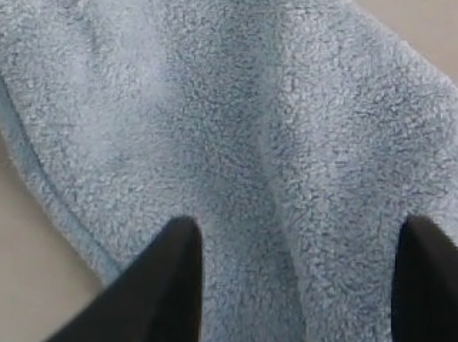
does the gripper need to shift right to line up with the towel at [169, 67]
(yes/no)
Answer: No.
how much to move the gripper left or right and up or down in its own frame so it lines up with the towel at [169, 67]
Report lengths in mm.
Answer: Left 55 mm / down 29 mm.
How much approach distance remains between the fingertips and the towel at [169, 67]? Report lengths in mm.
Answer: Approx. 183 mm.
